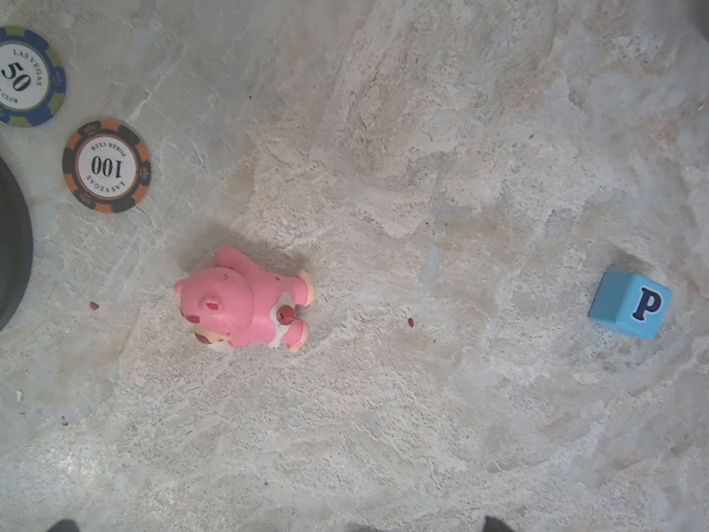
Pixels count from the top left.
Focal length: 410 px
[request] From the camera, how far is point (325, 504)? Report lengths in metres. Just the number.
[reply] 0.221
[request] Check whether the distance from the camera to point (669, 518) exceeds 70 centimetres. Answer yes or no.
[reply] No.
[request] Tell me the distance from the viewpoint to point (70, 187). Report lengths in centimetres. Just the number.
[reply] 17.3
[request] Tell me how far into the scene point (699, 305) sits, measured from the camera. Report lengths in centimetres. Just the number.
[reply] 29.3
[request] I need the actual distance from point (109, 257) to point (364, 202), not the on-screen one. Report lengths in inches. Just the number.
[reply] 5.1
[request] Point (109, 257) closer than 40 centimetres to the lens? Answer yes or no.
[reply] Yes.
